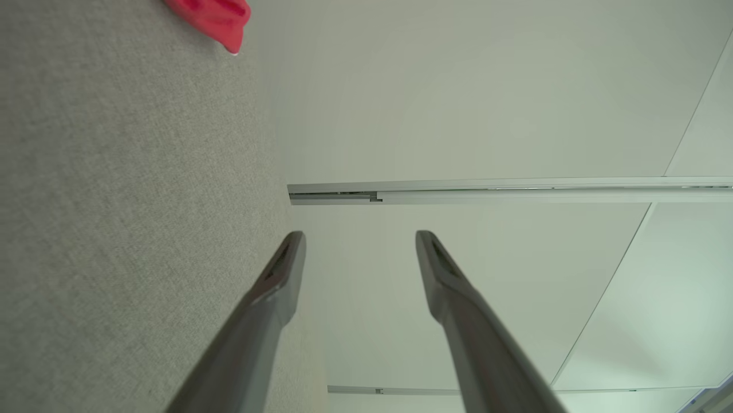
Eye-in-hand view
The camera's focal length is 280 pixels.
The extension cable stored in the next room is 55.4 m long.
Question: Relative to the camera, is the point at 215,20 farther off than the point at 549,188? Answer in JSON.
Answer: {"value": false}

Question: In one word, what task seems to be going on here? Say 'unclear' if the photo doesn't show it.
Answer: Unclear

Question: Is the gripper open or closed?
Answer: The gripper is open.

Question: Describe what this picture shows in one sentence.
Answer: Two grey gripper fingers point toward a grey, fabric-like surface beside large white panels, with part of a red, cloth-like item at the top left.

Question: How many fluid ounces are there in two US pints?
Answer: There are 32 US fluid ounces in two US pints.

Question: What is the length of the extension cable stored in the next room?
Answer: The extension cable is 55.4 m long.

